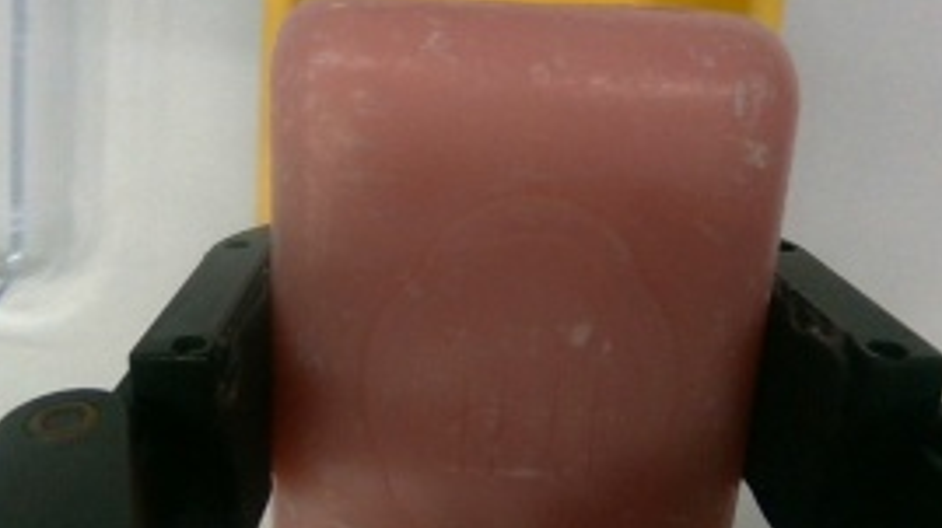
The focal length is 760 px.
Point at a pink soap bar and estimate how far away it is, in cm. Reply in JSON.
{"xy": [534, 152], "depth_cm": 7.3}
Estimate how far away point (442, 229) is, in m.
0.075
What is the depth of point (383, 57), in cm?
7.3
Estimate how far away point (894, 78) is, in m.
0.163
